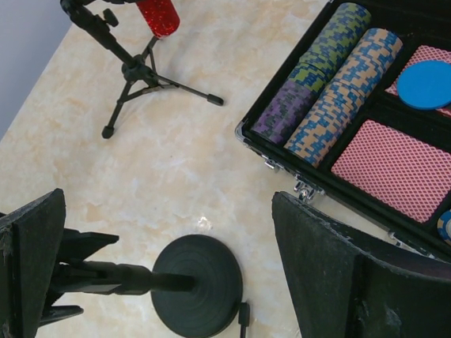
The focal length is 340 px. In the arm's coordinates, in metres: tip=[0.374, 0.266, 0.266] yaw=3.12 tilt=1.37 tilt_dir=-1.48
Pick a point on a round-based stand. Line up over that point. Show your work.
Round-based stand: at (197, 312)
Where the gripper would land: (290, 269)
Gap right in the image: about -0.101 m
Gap up in the image: about -0.038 m
Image right, in the arm's axes = (cos(yaw), sin(yaw)) = (cos(3.12), sin(3.12)) = (-1.000, 0.022)
Image up, in the arm's axes = (-sin(yaw), cos(yaw)) = (-0.022, -1.000)
Move = gap right * image right + gap up * image up = -0.101 * (-1.000, 0.022) + (-0.038) * (-0.022, -1.000) = (0.102, 0.036) m
Target = tip + move = (0.374, 0.266) + (0.102, 0.036) = (0.476, 0.302) m
Length of the move = sqrt(0.102^2 + 0.036^2) = 0.108 m
Lined up before the move (within 0.02 m)? 0.108 >= 0.02, so no
